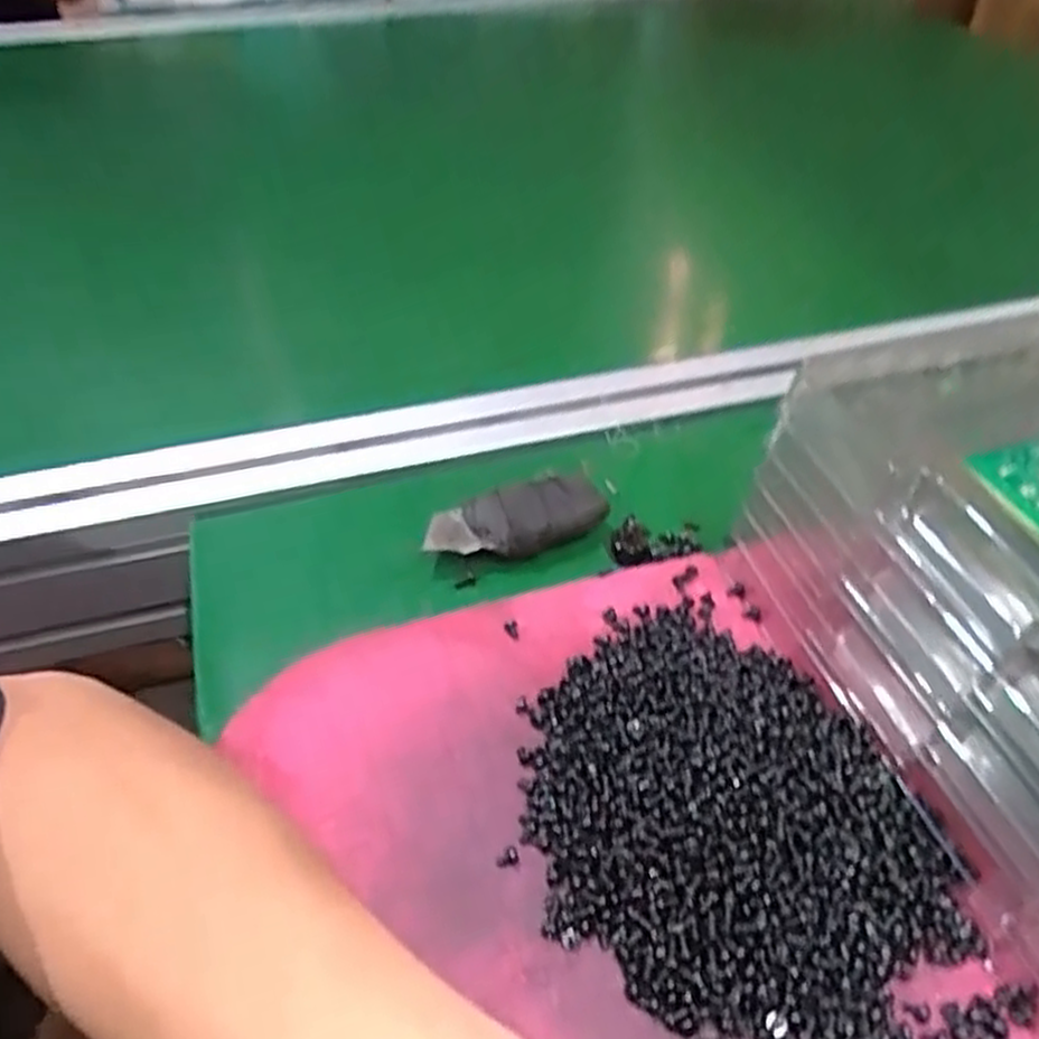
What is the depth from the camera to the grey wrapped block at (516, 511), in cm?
34.8
